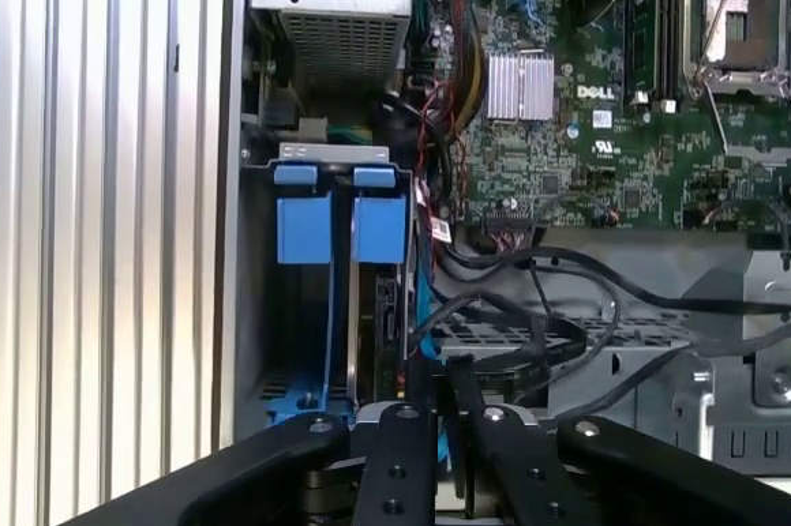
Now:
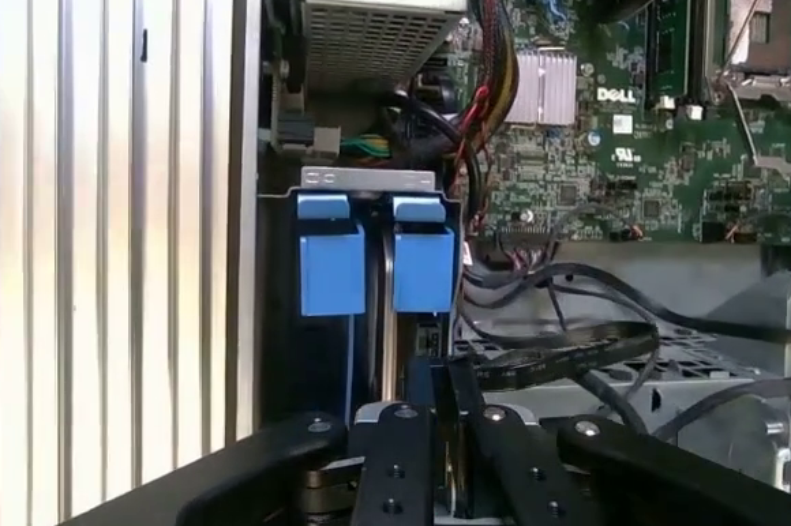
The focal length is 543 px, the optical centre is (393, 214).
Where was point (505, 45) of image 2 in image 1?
[473, 46]
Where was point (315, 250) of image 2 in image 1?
[289, 209]
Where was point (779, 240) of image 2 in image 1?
[762, 228]
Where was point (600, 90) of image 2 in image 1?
[580, 88]
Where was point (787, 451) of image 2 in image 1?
[710, 396]
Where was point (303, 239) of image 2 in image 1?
[279, 200]
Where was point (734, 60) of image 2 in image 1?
[711, 58]
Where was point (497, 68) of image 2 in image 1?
[466, 66]
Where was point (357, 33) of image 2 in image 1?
[332, 37]
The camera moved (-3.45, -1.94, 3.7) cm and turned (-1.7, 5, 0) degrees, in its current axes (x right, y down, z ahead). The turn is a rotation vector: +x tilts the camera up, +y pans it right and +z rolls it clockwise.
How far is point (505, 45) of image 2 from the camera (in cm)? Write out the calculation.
Match in image 1: (473, 46)
Lens distortion: small
Corrected for the turn = (473, 46) rotated by (1.7, -5, 0) degrees = (426, 30)
Disparity in x = 426 - 505 = -79 px
Pixels from centre = 426 - 393 = 33 px
Depth = (focal length * move right - pixels from centre * move ahead) / disparity = (543 * (-3.45) - 33 * 3.7) / (-79) = (-1873.35 - 122.1) / (-79) = -1995.45 / (-79) = 25.3 cm
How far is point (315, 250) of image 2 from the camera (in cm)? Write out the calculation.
Match in image 1: (289, 209)
Lens distortion: small
Corrected for the turn = (289, 209) rotated by (1.7, -5, 0) degrees = (239, 193)
Disparity in x = 239 - 315 = -76 px
Pixels from centre = 239 - 393 = -154 px
Depth = (focal length * move right - pixels from centre * move ahead) / disparity = (543 * (-3.45) - (-154) * 3.7) / (-76) = (-1873.35 - (-569.8)) / (-76) = -1303.55 / (-76) = 17.2 cm
